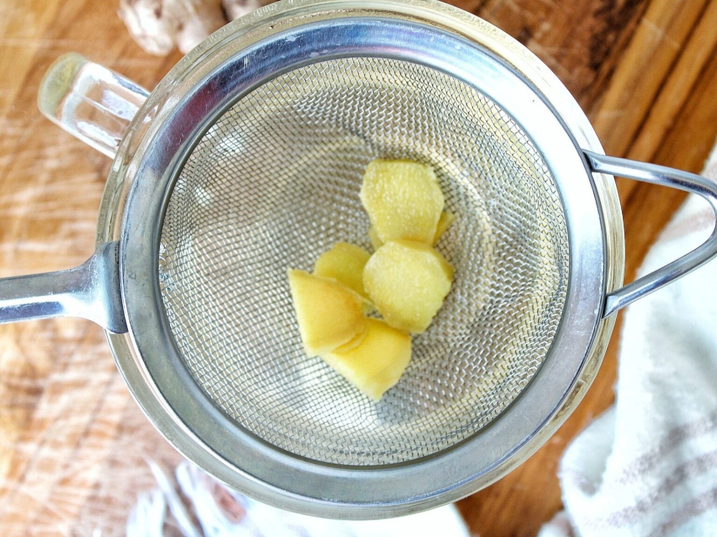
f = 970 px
object width the glass handle near 89,101 - 0.014 metres.
gripper opening for the peeled ginger piece near 407,284 - 0.018 metres.
the fine mesh screen width, estimated - 0.083 metres.
